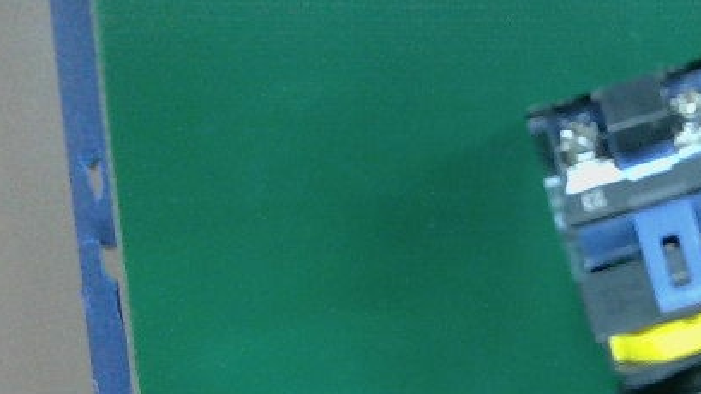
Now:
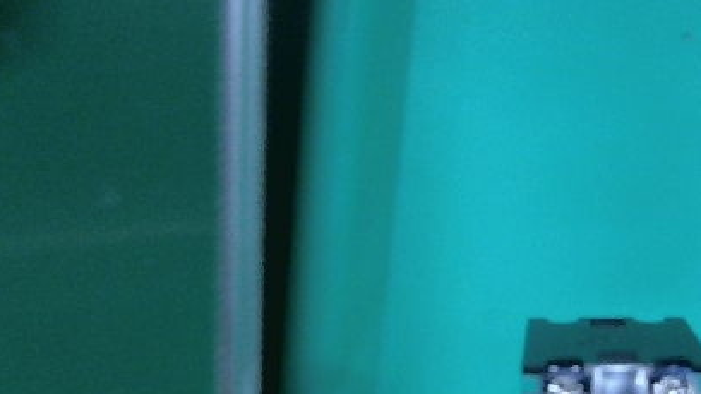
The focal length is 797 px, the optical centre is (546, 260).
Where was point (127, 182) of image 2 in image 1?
out of view
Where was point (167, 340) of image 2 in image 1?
out of view
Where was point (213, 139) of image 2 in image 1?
out of view
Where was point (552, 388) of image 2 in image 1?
moved
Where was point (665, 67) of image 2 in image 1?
out of view
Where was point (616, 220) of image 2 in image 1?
out of view
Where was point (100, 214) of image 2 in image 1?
out of view
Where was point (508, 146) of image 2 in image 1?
out of view
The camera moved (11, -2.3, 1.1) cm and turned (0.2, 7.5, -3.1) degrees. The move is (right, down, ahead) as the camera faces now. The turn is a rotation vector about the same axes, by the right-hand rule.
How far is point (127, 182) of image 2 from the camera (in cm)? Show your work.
Match in image 1: out of view, so can't triangulate
Depth by eye: about 12.8 cm
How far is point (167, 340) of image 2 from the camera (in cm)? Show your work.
Match in image 1: out of view, so can't triangulate
Depth by eye: about 13.3 cm
